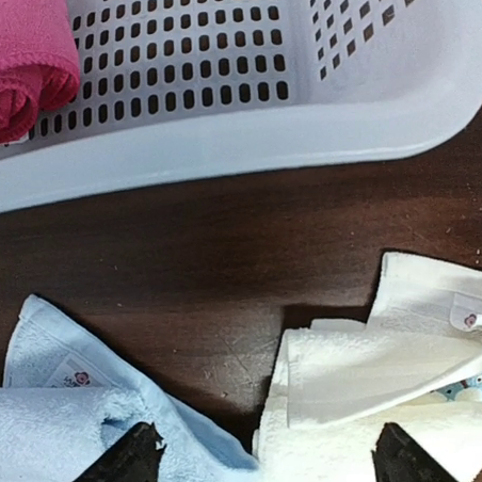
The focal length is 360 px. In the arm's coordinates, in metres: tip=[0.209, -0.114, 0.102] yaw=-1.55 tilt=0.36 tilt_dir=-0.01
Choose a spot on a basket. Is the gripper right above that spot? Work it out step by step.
Basket: pixel (206, 83)
Spot straight below the gripper: (263, 346)
Offset right in the picture ≈ -0.029 m
Offset up in the picture ≈ 0.138 m
Picture right, in the arm's axes = (cos(yaw), sin(yaw)) = (cos(-1.55), sin(-1.55)) = (0.021, -1.000)
Picture up, in the arm's axes = (-sin(yaw), cos(yaw)) = (1.000, 0.021)
Move = offset right × picture right + offset up × picture up = -0.029 × (0.021, -1.000) + 0.138 × (1.000, 0.021) = (0.137, 0.032) m
New position = tip + move = (0.209, -0.114) + (0.137, 0.032) = (0.346, -0.082) m
Distance to move = √(0.137² + 0.032²) = 0.141 m
Lined up (within 0.02 m)? 0.141 ≥ 0.02, so no
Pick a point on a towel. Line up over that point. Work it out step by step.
Towel: pixel (446, 323)
Spot straight below the gripper: (263, 346)
Offset right in the picture ≈ 0.101 m
Offset up in the picture ≈ 0.012 m
Picture right, in the arm's axes = (cos(yaw), sin(yaw)) = (cos(-1.55), sin(-1.55)) = (0.021, -1.000)
Picture up, in the arm's axes = (-sin(yaw), cos(yaw)) = (1.000, 0.021)
Move = offset right × picture right + offset up × picture up = 0.101 × (0.021, -1.000) + 0.012 × (1.000, 0.021) = (0.014, -0.101) m
New position = tip + move = (0.209, -0.114) + (0.014, -0.101) = (0.223, -0.215) m
Distance to move = √(0.014² + (-0.101)²) = 0.102 m
Lined up before the move (within 0.02 m)? 0.102 ≥ 0.02, so no
